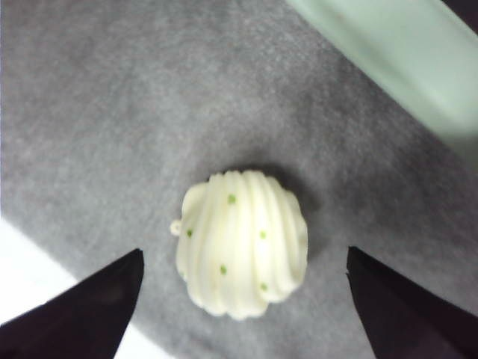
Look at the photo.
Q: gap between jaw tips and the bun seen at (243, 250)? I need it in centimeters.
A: My estimate: 0.5 centimeters.
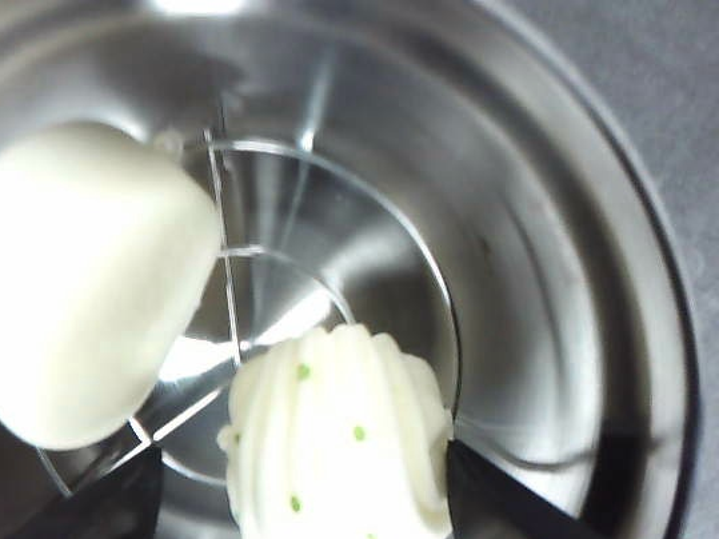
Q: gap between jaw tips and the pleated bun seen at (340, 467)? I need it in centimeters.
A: My estimate: 0.8 centimeters.
